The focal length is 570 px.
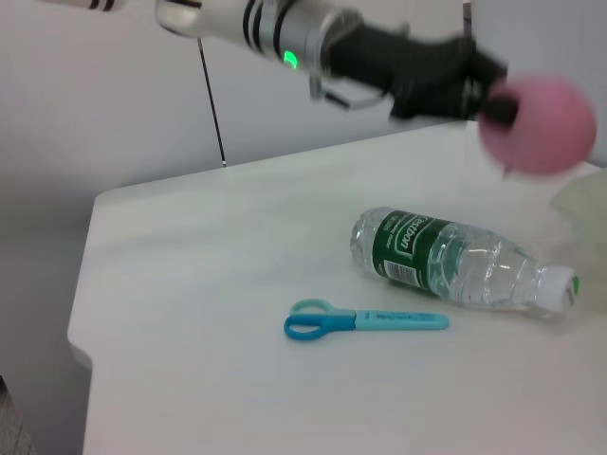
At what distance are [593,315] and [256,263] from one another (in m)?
0.296

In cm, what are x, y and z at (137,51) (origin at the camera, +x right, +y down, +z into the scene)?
(-23.8, -24.4, 79.9)

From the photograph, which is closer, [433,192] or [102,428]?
[102,428]

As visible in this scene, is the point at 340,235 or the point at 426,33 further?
the point at 426,33

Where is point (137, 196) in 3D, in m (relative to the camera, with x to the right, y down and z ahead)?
(-0.239, -0.044, 0.800)

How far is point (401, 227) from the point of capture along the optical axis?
462 mm

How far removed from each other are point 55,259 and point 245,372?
1.842ft

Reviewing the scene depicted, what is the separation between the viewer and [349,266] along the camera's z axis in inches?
20.94

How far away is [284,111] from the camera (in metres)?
0.888

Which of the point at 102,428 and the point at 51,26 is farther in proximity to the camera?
the point at 51,26

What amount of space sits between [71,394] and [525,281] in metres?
0.795

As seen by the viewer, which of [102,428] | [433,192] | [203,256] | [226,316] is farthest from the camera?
[433,192]

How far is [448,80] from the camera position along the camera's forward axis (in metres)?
0.440

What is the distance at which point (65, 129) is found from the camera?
2.629ft

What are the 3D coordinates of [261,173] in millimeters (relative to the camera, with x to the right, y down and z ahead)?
(-70, -79, 829)

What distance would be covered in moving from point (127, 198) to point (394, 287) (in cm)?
45.6

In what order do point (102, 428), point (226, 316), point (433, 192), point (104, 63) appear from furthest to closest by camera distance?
point (104, 63)
point (433, 192)
point (226, 316)
point (102, 428)

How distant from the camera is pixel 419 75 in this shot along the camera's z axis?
441 mm

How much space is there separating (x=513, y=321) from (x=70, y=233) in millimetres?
662

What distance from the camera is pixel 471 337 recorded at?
0.411 metres

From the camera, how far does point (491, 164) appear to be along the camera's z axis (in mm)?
746

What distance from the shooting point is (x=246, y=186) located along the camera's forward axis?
0.783 m

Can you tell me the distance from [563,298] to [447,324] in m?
0.081
